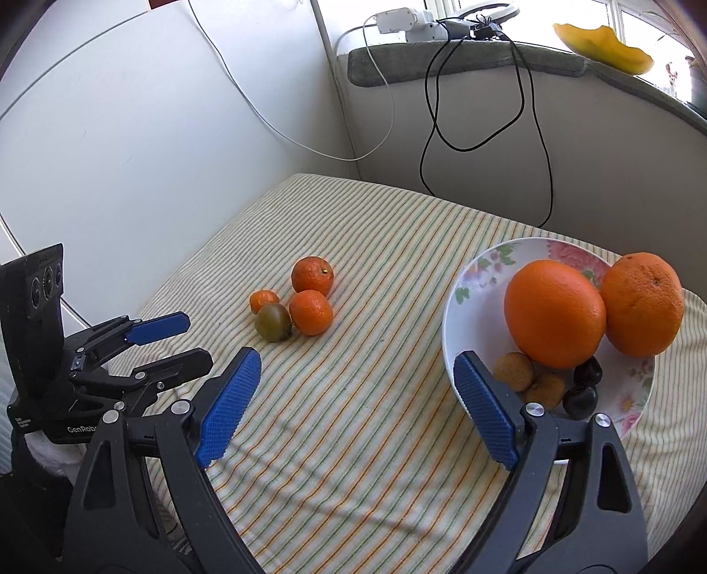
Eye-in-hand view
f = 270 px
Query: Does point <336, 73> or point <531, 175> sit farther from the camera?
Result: point <336, 73>
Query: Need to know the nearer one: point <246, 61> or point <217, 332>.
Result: point <217, 332>
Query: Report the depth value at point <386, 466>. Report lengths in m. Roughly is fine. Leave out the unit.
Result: 0.14
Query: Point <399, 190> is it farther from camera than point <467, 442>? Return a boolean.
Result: True
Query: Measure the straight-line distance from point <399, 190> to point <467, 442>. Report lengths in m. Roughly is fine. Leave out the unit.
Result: 0.29
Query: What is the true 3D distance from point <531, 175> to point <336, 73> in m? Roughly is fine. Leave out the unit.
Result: 0.41
